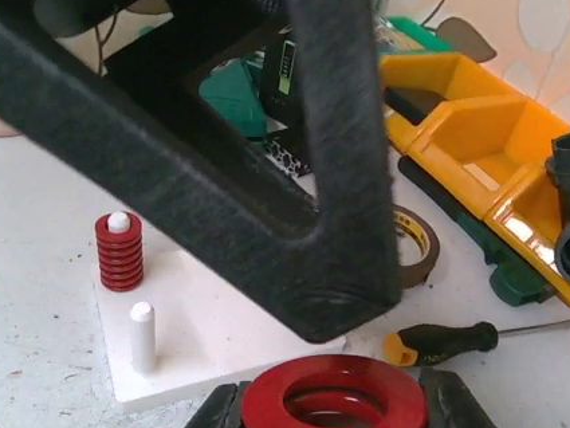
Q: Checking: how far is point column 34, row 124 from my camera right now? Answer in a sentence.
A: The camera sees point column 34, row 124 at a depth of 86 mm.
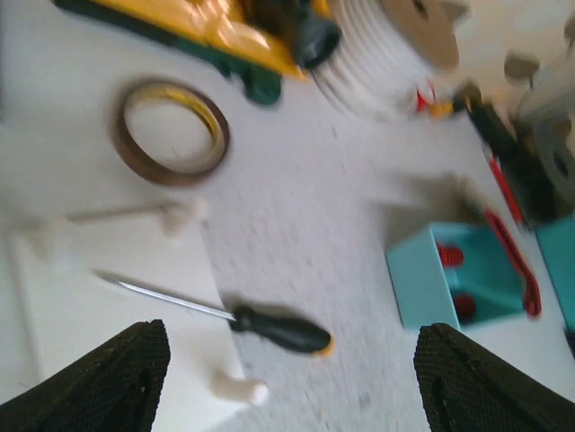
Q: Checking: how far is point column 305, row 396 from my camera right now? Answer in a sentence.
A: The camera sees point column 305, row 396 at a depth of 298 mm.
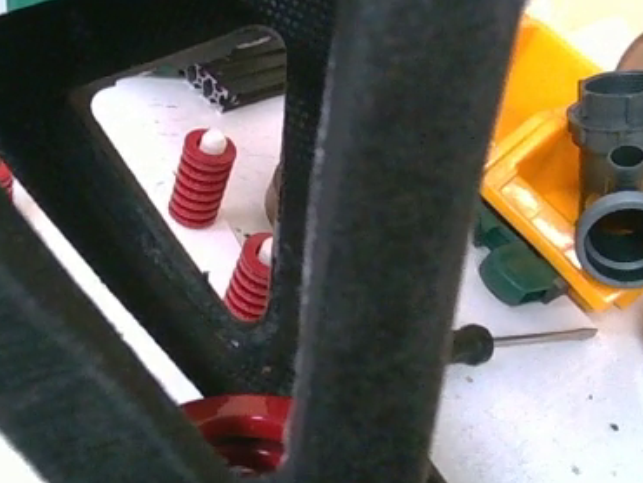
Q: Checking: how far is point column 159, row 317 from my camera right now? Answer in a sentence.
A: The camera sees point column 159, row 317 at a depth of 103 mm.
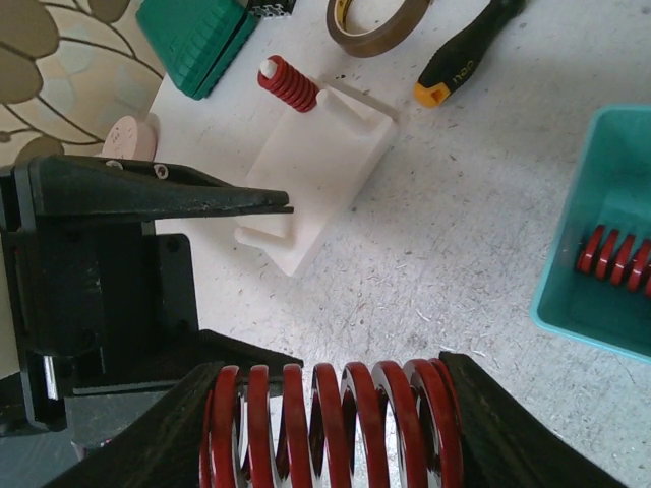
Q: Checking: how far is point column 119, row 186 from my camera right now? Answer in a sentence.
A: The camera sees point column 119, row 186 at a depth of 128 mm.
